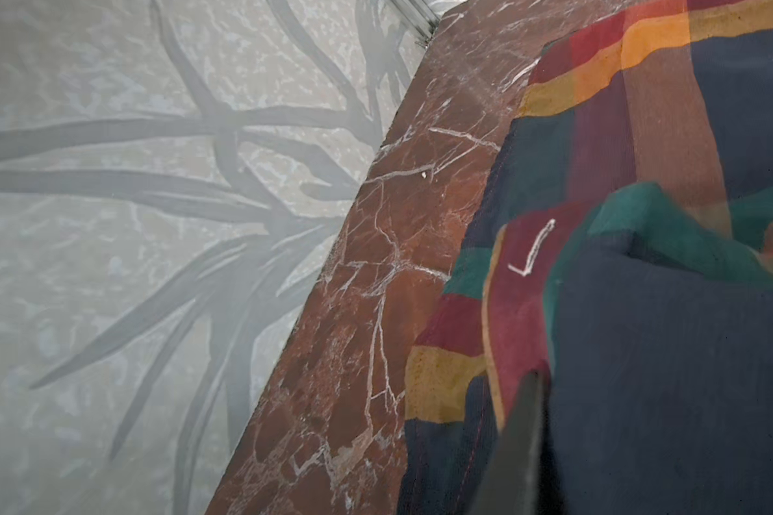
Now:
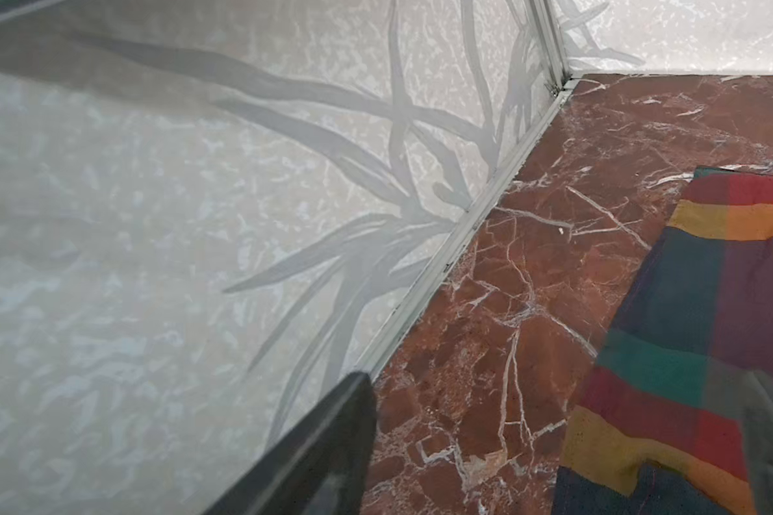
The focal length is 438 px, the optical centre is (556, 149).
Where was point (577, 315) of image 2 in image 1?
[438, 252]
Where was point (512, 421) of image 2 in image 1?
[378, 392]
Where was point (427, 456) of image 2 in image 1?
[299, 467]
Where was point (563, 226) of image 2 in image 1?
[426, 169]
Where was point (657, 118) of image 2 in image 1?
[511, 19]
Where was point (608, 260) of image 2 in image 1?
[467, 182]
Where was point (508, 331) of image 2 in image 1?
[375, 300]
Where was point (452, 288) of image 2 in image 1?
[325, 282]
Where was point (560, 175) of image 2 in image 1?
[423, 121]
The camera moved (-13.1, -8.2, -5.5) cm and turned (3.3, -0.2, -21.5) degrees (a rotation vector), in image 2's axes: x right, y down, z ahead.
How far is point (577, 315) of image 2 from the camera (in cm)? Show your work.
In image 1: (438, 252)
Lens distortion: small, but non-square pixels can throw off triangulation
Depth by eye: about 38.5 cm
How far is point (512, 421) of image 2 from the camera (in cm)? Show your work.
In image 1: (378, 392)
Lens distortion: small, but non-square pixels can throw off triangulation
Depth by eye: about 33.1 cm
